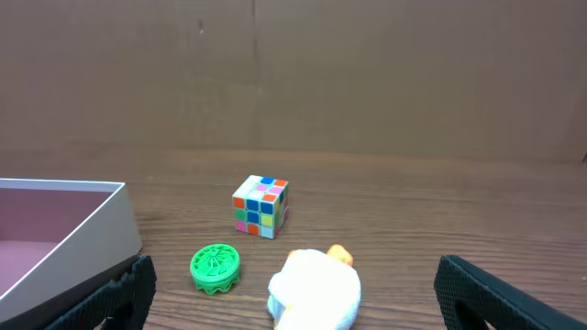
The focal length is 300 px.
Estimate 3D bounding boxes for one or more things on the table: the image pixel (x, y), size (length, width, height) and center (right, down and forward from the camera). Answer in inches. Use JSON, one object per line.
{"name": "green plastic toy", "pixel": [215, 268], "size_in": [1.9, 1.9, 1.0], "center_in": [-3.3, 4.5, 12.5]}

